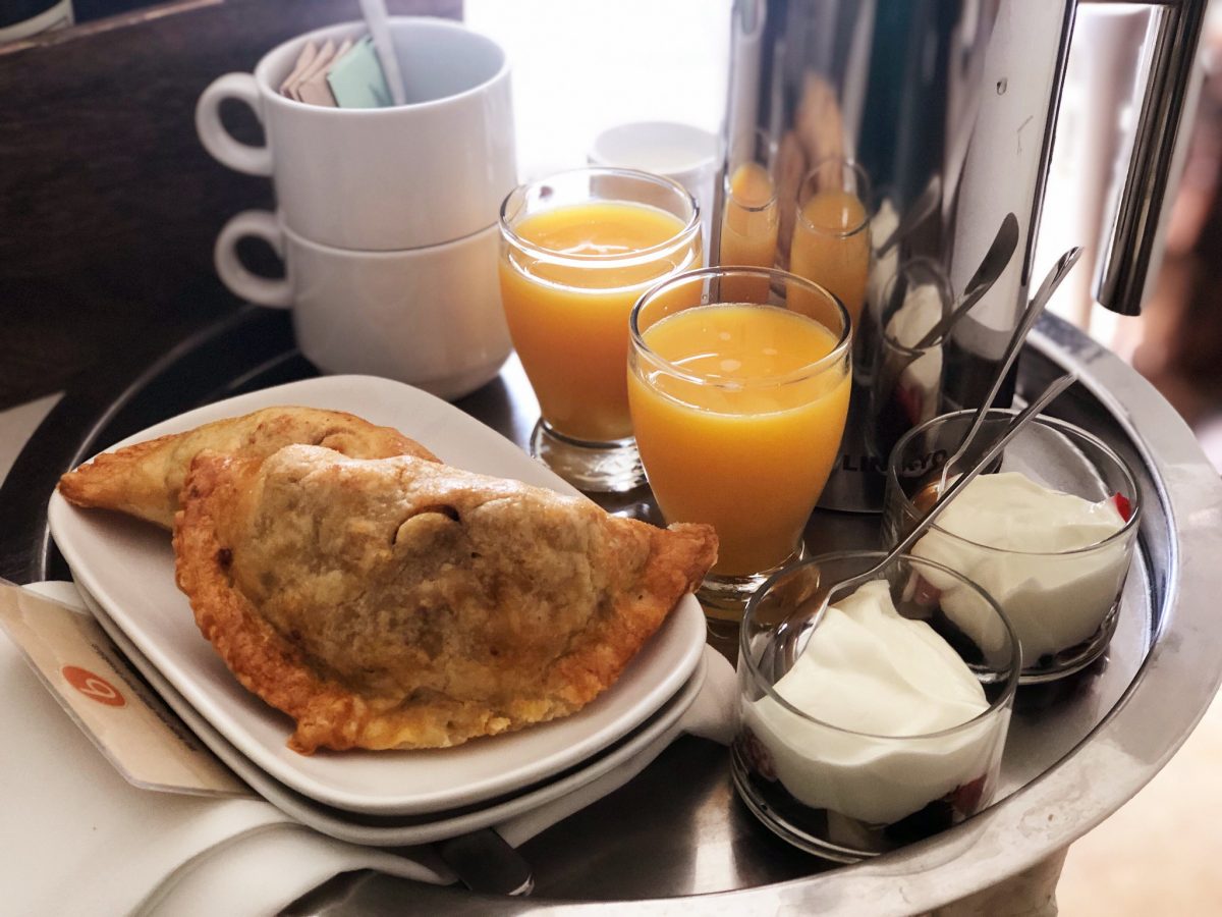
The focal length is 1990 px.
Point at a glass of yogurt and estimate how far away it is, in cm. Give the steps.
Position in the image: (870, 705)
Opposite edges: (821, 855), (914, 558)
Size in pixels = sqrt((914 - 821)^2 + (855 - 558)^2) = 311 px
True size ≈ 8.2 cm
Depth = focal length * true size / size in pixels = 1990 * 8.2 / 311 = 52.5 cm
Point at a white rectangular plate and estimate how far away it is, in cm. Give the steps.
Position in the image: (263, 727)
Opposite edges: (48, 518), (640, 722)
Size in pixels = sqrt((640 - 48)^2 + (722 - 518)^2) = 626 px
True size ≈ 17.0 cm
Depth = focal length * true size / size in pixels = 1990 * 17.0 / 626 = 54.0 cm
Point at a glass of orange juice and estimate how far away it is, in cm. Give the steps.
Position in the image: (738, 411)
Opposite edges: (738, 269), (740, 616)
Size in pixels = sqrt((740 - 738)^2 + (616 - 269)^2) = 347 px
True size ≈ 10.6 cm
Depth = focal length * true size / size in pixels = 1990 * 10.6 / 347 = 60.8 cm
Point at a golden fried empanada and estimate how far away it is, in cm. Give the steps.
Position in the image: (420, 593)
Opposite edges: (177, 575), (668, 611)
Size in pixels = sqrt((668 - 177)^2 + (611 - 575)^2) = 492 px
True size ≈ 13.3 cm
Depth = focal length * true size / size in pixels = 1990 * 13.3 / 492 = 53.8 cm
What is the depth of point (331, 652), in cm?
53.4
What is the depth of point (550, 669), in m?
0.538
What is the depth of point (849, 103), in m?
0.575
